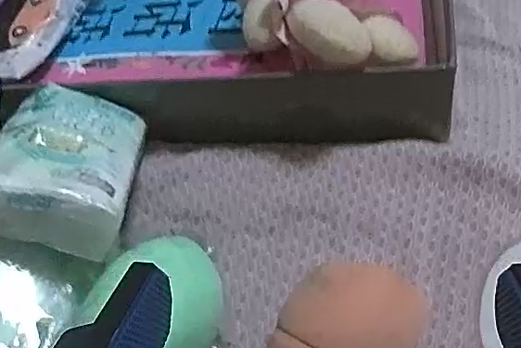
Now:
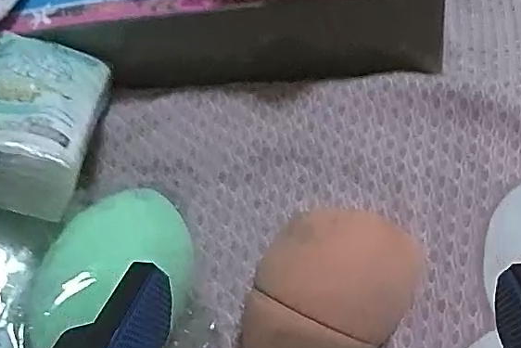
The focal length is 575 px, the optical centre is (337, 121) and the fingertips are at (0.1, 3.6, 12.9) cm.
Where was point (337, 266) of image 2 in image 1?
[351, 312]
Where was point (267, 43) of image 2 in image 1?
[292, 109]
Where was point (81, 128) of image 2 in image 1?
[124, 179]
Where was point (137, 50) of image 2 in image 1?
[170, 107]
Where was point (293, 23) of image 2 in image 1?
[316, 92]
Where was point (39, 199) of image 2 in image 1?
[85, 241]
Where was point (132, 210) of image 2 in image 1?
[168, 255]
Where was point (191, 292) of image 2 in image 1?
[217, 330]
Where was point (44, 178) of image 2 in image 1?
[91, 223]
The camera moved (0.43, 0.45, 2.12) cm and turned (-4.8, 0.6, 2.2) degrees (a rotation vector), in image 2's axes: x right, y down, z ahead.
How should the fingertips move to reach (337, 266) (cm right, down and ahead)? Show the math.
Match in image 1: (351, 312)
Lens distortion: too large to triangulate
Estimated depth ≈ 13.1 cm
Right of the camera = (x − centre x) × depth ÷ focal length = (337 − 337) × 13.1 ÷ 575 = 0.0 cm
Down from the camera = (y − centre y) × depth ÷ focal length = (266 − 121) × 13.1 ÷ 575 = 3.3 cm
Offset = (right, down, depth) − fingertips = (0.0, 3.3, 13.1) − (0.1, 3.6, 12.9) = (-0.1, -0.3, 0.2) cm
Would closing now pinch that exact spot? yes
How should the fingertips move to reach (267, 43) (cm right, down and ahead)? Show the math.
Match in image 1: (292, 109)
Lens distortion: small
With the camera's turn undone = (292, 109) rotated by (4.8, -0.6, -2.2) degrees = (284, 62)
Disparity in y = 62 − 43 = 19 px
Pixels from centre = 62 − 121 = -59 px
Depth = (focal length × move down − pixels from centre × move ahead) ÷ disparity = (575 × 0.45 − (-59) × 2.12) ÷ 19 = (258.75 − (-125.08)) ÷ 19 = 383.83 ÷ 19 = 20.2 cm
Right of the camera = (x − centre x) × depth ÷ focal length = (267 − 337) × 20.2 ÷ 575 = -2.5 cm
Down from the camera = (y − centre y) × depth ÷ focal length = (43 − 121) × 20.2 ÷ 575 = -2.7 cm
Offset = (right, down, depth) − fingertips = (-2.5, -2.7, 20.2) − (0.1, 3.6, 12.9) = (-2.6, -6.3, 7.3) cm
Would closing now pinch that exact spot? no
